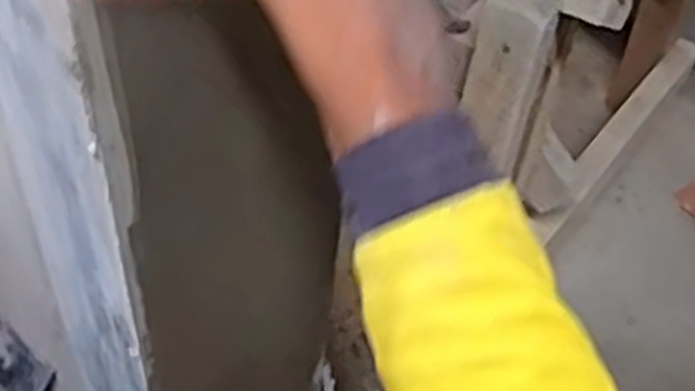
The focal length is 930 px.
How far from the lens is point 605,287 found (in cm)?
126.9

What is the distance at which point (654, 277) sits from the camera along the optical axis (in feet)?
4.10

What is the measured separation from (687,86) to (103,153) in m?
1.15

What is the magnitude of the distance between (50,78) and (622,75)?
102.3 centimetres

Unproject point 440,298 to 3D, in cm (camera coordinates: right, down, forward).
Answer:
(3.0, 3.3, 29.6)

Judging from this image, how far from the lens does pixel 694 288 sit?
4.022 feet

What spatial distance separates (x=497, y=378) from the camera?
294mm

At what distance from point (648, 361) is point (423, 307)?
1033 millimetres

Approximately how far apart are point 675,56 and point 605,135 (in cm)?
18.8

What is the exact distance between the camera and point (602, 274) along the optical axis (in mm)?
1276

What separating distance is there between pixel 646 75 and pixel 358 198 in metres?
1.03

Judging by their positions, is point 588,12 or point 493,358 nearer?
point 493,358

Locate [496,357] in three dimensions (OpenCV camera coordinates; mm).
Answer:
(47, 52, 294)

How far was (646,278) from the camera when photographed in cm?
125.2

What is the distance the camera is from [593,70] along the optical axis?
4.669 feet

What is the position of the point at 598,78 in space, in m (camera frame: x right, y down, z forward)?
(0.372, -0.172, 1.413)

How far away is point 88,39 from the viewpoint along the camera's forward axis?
359 mm

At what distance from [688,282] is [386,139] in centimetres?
104.0

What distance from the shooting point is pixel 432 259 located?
0.965ft
